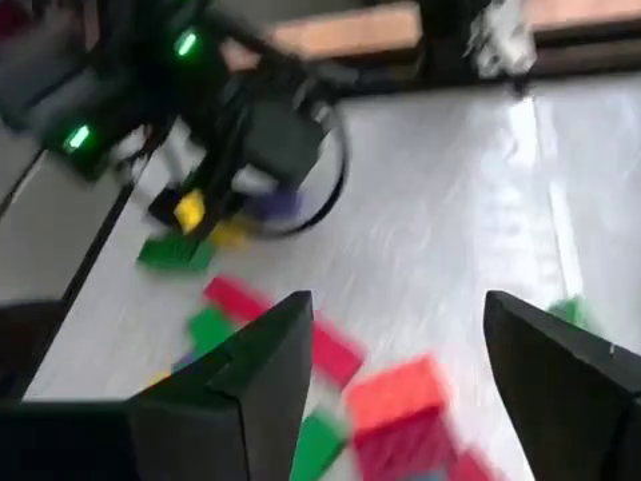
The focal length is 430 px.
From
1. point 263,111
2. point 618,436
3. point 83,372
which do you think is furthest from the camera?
point 83,372

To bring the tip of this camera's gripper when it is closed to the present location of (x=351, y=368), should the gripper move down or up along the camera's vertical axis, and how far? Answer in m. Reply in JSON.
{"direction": "down", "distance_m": 0.074}

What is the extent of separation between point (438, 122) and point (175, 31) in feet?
0.928

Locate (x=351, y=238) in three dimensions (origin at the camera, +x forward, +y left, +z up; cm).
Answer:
(39.7, -3.0, 0.2)

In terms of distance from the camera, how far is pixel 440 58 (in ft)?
1.468

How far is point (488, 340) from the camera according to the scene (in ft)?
0.327

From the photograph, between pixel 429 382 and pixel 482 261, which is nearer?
pixel 429 382

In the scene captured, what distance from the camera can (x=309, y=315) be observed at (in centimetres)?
9.9

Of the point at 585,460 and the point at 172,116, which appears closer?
the point at 585,460

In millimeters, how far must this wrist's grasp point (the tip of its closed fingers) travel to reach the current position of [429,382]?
198

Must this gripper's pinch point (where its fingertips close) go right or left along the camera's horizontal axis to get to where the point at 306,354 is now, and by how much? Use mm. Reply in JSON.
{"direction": "left", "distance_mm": 22}

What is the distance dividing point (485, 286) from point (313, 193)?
0.195 meters

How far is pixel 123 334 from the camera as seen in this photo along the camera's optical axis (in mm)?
410

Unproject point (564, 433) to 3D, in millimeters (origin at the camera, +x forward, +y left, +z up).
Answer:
(69, -41, -32)

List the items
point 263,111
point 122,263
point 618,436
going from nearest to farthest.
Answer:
point 618,436 → point 263,111 → point 122,263

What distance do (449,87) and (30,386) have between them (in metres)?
0.508

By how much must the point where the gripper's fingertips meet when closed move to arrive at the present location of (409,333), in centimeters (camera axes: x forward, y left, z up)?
(22.4, -5.1, -5.4)

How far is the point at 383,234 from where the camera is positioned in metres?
0.390

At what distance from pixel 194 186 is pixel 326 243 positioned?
128mm

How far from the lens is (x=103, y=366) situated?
1.303 feet

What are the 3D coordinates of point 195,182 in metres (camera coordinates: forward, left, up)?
(0.343, 0.096, 0.045)

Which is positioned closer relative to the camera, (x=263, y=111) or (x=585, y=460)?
(x=585, y=460)

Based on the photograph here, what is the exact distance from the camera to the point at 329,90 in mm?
511

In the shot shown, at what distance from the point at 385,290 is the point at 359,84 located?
0.259 meters

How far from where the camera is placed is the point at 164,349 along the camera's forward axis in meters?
0.389

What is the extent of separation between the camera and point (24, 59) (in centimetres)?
25.1

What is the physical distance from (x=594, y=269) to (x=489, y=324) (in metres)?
0.276
